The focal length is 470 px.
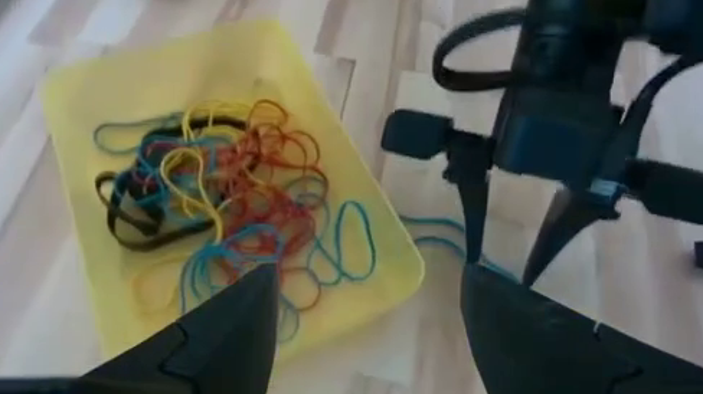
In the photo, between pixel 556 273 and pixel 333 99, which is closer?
pixel 556 273

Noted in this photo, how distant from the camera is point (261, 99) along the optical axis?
39.0 cm

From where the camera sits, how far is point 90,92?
1.202ft

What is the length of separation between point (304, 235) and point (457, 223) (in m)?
0.122

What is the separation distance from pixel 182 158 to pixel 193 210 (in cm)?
4.3

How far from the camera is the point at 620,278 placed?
368 millimetres

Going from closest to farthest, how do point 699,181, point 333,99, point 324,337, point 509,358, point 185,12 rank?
point 509,358, point 699,181, point 324,337, point 333,99, point 185,12

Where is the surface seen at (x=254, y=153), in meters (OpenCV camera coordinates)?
(-0.076, -0.034, 0.362)

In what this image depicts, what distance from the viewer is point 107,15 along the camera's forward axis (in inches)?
17.66

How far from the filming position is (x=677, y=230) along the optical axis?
396 millimetres

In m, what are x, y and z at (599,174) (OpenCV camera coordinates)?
(0.123, -0.011, 0.237)

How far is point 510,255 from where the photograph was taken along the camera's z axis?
0.368 metres

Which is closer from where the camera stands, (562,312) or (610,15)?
(562,312)

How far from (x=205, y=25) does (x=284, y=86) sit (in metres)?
0.125

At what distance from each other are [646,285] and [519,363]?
350 millimetres

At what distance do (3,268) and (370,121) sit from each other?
0.307 m

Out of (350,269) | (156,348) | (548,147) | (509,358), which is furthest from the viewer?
(350,269)

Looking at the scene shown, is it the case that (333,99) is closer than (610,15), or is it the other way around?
(610,15)

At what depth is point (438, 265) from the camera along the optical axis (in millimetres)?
357

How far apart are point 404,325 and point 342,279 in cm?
5.4

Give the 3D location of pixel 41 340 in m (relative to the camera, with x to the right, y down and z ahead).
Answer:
(-0.207, 0.095, 0.297)

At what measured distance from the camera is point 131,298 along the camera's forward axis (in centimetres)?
31.5

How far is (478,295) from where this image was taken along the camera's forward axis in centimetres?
9.7
